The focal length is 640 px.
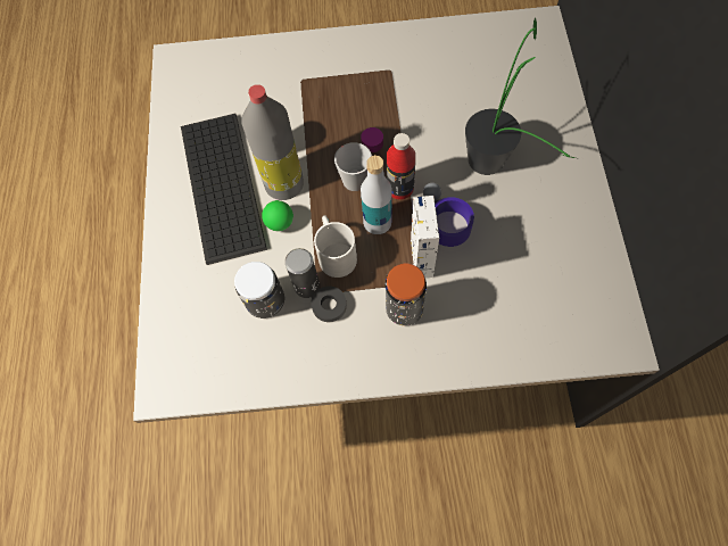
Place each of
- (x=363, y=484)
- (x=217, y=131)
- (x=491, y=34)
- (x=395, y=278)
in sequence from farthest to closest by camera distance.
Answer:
(x=363, y=484) > (x=491, y=34) > (x=217, y=131) > (x=395, y=278)

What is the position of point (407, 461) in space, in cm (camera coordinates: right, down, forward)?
(12.0, 51.8, 175.1)

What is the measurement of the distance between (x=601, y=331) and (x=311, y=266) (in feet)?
1.905

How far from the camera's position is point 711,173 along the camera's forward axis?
3.186 ft

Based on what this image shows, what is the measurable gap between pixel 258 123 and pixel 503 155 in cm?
49.7

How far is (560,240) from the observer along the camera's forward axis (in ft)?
4.354

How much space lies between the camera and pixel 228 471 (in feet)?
5.771

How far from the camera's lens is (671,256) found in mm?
1122

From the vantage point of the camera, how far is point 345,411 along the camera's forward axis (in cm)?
181.1

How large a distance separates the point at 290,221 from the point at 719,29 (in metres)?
0.819

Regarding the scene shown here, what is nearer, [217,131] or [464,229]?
[464,229]

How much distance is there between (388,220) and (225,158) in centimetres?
40.2

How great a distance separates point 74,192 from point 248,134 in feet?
3.961

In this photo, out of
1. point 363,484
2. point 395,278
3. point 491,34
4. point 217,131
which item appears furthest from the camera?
point 363,484

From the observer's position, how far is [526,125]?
1441 millimetres

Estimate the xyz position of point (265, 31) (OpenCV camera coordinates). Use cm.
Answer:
(-36.6, -89.9, 237.0)

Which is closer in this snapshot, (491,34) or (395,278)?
(395,278)

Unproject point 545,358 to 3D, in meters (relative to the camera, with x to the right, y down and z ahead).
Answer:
(0.351, 0.166, 1.231)

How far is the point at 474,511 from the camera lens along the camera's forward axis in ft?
5.558

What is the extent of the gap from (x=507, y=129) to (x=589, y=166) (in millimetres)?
248

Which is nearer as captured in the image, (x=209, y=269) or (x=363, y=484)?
(x=209, y=269)

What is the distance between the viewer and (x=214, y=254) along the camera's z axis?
132.8 centimetres

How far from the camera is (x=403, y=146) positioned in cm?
121.7
